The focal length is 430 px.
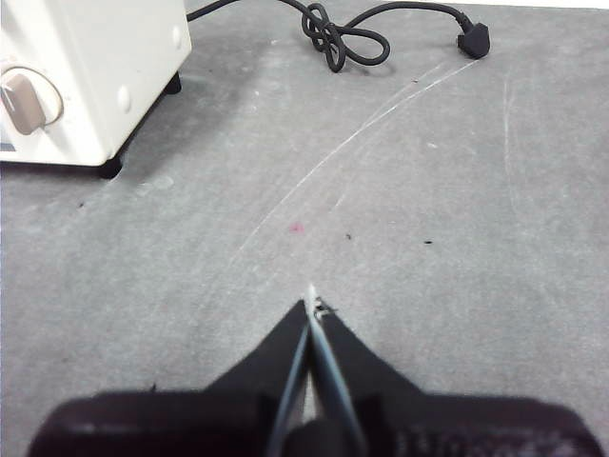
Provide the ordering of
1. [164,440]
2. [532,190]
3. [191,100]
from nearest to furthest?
[164,440], [532,190], [191,100]

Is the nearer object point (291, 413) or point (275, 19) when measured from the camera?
point (291, 413)

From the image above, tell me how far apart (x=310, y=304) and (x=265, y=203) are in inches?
7.41

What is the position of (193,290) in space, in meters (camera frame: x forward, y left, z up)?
(0.252, 0.069, -0.037)

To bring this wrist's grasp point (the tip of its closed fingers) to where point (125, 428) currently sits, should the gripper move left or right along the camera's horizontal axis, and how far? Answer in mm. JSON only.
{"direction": "left", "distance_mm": 22}

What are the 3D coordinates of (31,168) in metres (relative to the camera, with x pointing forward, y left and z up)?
(0.337, 0.219, 0.046)

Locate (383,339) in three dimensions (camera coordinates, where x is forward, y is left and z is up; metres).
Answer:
(0.229, -0.038, -0.060)

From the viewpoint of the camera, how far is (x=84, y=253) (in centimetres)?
27.3

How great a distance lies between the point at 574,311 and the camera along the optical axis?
24.2 centimetres

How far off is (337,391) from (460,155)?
30.5 centimetres

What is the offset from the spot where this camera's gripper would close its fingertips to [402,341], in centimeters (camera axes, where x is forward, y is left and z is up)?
(9.4, -4.8, -3.5)

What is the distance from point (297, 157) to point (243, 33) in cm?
28.1

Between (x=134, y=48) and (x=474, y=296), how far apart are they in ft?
0.951

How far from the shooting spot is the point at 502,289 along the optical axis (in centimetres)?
25.3

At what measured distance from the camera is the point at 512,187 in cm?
32.3

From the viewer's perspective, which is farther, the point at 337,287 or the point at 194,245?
the point at 194,245

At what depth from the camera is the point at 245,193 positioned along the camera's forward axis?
31.8cm

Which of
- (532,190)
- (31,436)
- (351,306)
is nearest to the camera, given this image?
(31,436)

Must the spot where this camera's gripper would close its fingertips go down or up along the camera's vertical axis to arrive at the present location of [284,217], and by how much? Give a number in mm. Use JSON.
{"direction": "up", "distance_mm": 33}

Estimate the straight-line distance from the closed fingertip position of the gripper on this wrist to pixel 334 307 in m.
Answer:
0.112

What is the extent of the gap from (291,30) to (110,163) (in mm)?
335

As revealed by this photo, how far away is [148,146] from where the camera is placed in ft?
1.185

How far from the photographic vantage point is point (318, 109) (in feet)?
1.343

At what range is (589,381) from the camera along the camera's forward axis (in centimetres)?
21.2

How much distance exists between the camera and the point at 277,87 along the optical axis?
0.442 m

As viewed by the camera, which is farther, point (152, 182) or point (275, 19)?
point (275, 19)

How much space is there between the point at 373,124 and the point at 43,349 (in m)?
0.300
